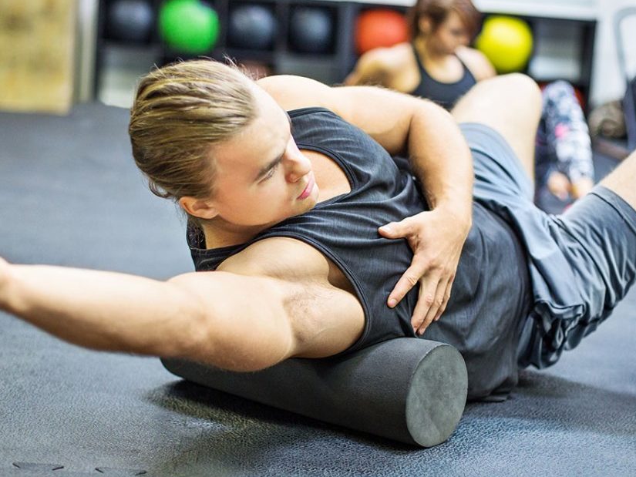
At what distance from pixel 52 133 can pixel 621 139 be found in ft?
12.2

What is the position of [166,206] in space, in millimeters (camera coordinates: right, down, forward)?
(-593, -123, 3838)

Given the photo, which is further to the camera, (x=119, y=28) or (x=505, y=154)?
(x=119, y=28)

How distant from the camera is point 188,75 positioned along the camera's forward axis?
4.48ft

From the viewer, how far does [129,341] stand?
111 centimetres

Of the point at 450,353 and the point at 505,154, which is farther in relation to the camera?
the point at 505,154

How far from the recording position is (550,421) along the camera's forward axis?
169cm

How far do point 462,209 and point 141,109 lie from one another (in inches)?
22.2

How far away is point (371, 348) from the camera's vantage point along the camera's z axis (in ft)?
5.03

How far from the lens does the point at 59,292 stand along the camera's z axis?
105 cm

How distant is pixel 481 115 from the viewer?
2.14m

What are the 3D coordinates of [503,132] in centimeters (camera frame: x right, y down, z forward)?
(40, -23, 211)

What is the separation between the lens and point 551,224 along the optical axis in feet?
6.07

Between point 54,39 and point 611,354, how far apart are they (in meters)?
5.42

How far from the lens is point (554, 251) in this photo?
179cm

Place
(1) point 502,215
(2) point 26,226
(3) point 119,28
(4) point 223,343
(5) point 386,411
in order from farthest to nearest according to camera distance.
(3) point 119,28 → (2) point 26,226 → (1) point 502,215 → (5) point 386,411 → (4) point 223,343

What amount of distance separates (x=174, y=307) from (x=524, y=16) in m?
6.40

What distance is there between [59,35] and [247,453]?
5726 millimetres

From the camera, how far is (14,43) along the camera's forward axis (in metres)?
6.73

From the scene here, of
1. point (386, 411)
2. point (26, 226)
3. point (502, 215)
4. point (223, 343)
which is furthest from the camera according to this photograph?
point (26, 226)

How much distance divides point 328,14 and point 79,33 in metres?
1.82

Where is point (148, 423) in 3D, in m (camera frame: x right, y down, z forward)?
(-0.28, 0.30, 1.61)

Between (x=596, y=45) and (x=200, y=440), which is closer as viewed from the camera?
(x=200, y=440)
